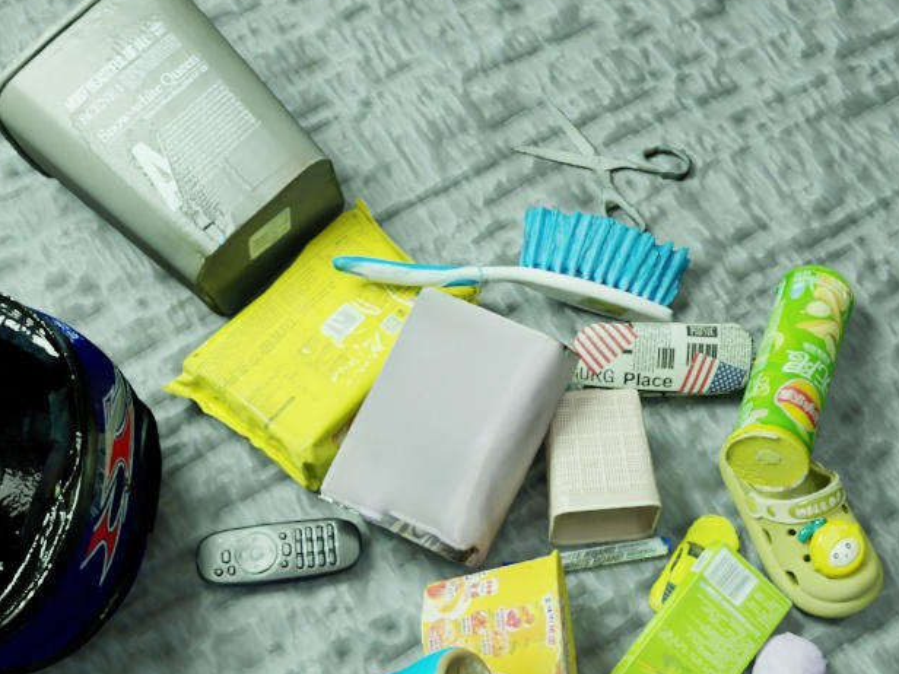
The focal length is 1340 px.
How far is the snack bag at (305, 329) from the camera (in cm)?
115.9
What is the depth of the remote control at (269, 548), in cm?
111.6
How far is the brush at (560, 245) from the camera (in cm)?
117.0
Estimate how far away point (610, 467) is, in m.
1.087
